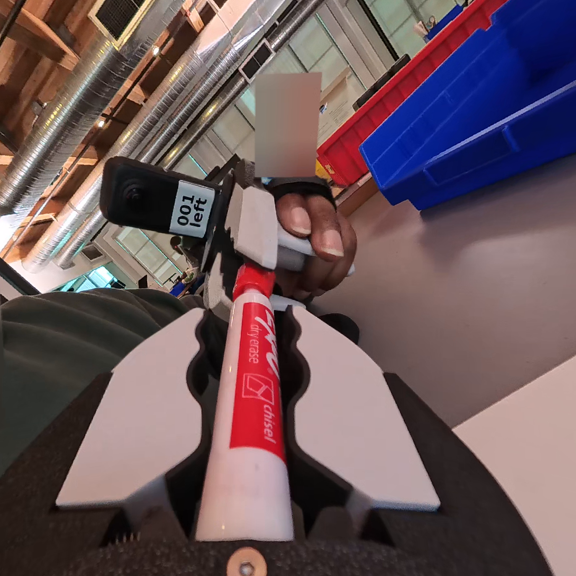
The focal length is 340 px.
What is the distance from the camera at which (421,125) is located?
45.8 centimetres

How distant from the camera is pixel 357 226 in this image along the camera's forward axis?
0.594 meters

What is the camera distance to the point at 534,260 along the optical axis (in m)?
0.226

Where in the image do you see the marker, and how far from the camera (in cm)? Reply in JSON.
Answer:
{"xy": [249, 410], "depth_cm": 7.4}

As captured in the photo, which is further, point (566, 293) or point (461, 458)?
point (566, 293)

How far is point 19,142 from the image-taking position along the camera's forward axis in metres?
3.607

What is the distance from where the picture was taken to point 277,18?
527.3 centimetres

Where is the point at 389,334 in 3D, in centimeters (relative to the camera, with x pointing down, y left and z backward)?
(3.8, -7.3, -26.1)

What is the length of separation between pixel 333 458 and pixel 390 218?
1.543 ft

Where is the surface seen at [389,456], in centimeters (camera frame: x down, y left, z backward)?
(3.6, -2.1, -6.9)

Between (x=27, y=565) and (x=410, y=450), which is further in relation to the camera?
(x=410, y=450)

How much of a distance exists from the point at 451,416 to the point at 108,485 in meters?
0.159

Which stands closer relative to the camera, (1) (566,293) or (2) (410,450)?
(2) (410,450)

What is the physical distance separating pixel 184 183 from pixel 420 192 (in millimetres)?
260

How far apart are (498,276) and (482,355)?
7.1cm

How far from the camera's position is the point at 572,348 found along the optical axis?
0.159 m

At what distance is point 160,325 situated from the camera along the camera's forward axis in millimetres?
341

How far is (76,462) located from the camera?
60 mm
